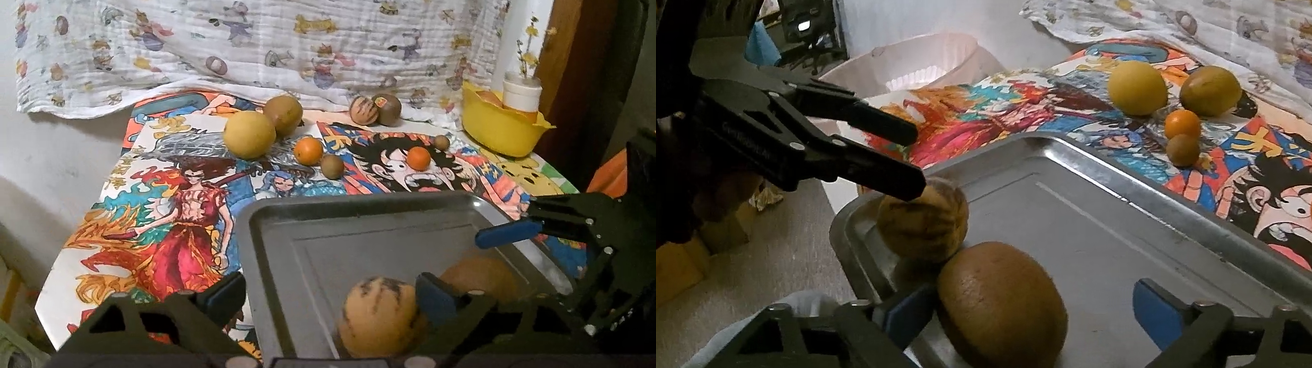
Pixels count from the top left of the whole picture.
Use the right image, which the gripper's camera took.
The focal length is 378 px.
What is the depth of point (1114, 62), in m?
0.479
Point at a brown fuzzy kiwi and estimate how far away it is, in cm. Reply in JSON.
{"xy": [1000, 310], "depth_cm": 13.6}
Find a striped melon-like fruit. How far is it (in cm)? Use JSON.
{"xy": [922, 229], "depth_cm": 19.6}
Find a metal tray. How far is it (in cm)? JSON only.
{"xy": [1205, 219], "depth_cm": 22.9}
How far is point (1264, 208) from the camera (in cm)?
25.1
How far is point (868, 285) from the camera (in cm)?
18.9
